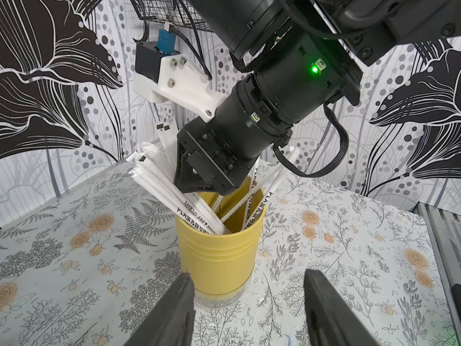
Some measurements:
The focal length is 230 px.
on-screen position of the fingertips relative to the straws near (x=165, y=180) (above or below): below
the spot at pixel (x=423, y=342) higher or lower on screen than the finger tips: lower
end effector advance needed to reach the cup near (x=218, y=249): 111 mm
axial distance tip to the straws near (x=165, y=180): 132 mm
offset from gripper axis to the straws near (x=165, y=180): 83 mm to the left and 40 mm down
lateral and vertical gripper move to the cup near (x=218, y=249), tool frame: 30 mm to the left and 109 mm down
